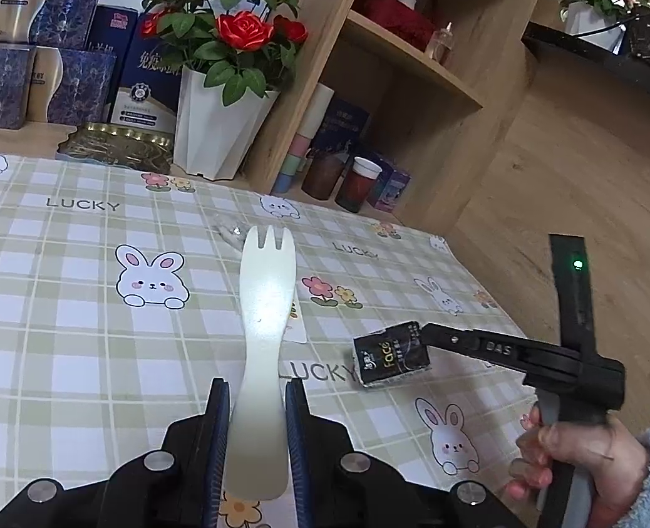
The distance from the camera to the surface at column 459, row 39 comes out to 83.1 centimeters.
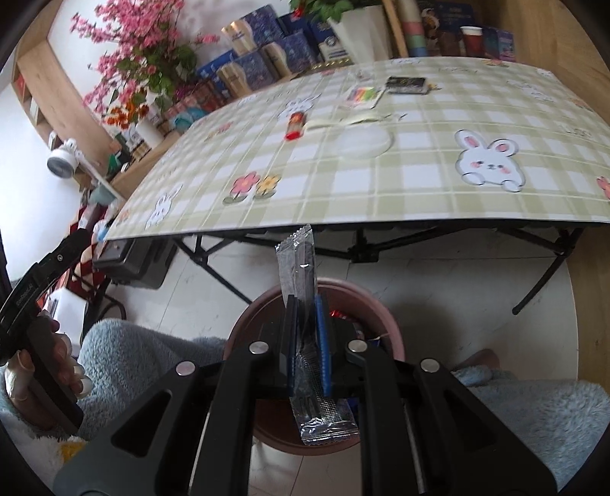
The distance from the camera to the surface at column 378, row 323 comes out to 31.6 centimeters.
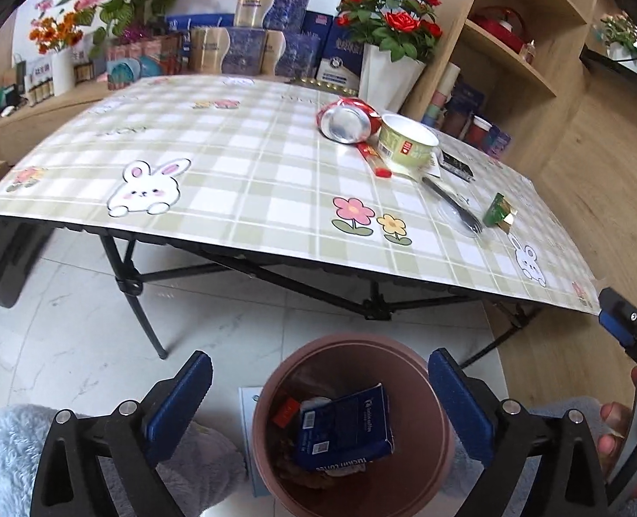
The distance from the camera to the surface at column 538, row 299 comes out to 25.2 centimeters.
